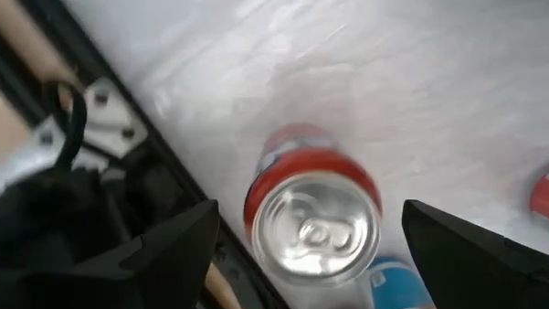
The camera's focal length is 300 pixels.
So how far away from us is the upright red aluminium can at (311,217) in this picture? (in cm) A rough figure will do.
approximately 12 cm
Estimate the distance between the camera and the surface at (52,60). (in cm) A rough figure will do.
approximately 22 cm
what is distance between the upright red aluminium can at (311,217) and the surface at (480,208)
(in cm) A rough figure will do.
approximately 21 cm
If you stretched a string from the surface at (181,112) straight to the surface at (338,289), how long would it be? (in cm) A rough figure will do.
approximately 21 cm
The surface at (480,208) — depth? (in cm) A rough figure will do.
approximately 25 cm
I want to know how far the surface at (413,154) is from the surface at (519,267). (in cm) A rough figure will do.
approximately 19 cm
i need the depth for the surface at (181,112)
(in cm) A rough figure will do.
approximately 24 cm
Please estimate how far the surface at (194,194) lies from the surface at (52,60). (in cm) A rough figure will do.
approximately 14 cm
